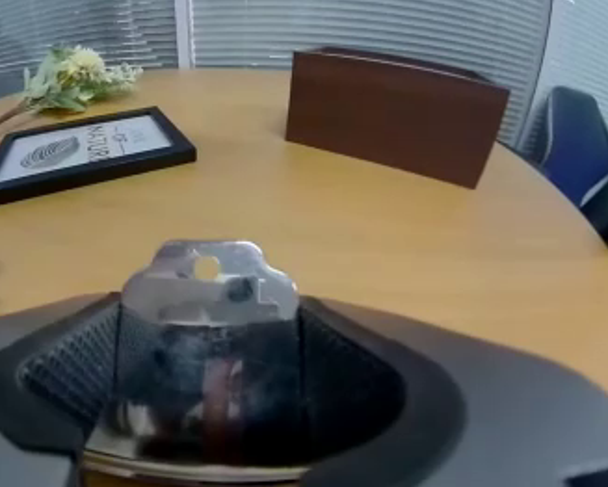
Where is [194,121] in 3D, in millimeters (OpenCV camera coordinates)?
(-132, -149, 307)

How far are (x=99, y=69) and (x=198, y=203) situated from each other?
342 mm

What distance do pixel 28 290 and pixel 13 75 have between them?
1113 millimetres

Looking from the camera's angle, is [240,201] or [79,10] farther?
[79,10]

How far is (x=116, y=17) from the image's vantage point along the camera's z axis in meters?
0.484

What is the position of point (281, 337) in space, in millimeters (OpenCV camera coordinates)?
(-6, 31, 96)

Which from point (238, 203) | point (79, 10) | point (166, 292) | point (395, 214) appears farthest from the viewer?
point (79, 10)

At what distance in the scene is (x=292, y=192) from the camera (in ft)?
0.730

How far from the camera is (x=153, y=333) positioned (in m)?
0.086

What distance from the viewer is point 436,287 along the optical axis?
0.173m

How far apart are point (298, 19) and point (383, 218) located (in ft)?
2.116

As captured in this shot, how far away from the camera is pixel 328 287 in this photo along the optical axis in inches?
6.32

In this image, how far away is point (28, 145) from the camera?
18.9cm

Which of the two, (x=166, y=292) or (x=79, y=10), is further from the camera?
(x=79, y=10)

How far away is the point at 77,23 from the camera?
1.516 feet

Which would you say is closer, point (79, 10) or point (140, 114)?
point (140, 114)

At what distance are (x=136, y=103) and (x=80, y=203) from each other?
0.278 meters

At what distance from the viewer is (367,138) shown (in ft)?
0.881

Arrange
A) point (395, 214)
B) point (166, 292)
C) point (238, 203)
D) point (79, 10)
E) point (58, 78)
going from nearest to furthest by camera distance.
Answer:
point (166, 292)
point (238, 203)
point (395, 214)
point (58, 78)
point (79, 10)

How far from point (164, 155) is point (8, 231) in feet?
0.464

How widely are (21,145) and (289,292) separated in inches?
12.64

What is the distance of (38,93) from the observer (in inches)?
9.20

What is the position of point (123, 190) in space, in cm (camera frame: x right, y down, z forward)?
(-13.8, -3.6, 18.6)
